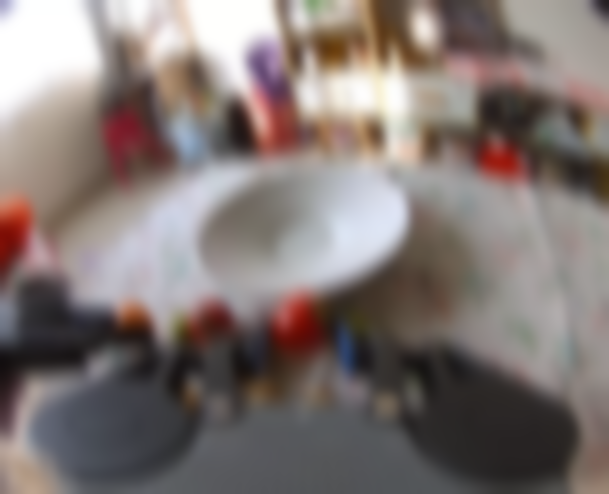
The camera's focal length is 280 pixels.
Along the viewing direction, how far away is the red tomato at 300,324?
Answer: 111 millimetres
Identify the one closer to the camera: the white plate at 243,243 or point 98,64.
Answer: the white plate at 243,243
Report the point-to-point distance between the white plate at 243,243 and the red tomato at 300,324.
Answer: 129 millimetres
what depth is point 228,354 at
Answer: 79 millimetres
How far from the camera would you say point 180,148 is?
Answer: 1238 millimetres
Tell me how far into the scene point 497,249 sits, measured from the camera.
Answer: 183 millimetres
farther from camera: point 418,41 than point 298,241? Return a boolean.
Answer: true
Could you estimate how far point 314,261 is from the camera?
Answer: 209 millimetres
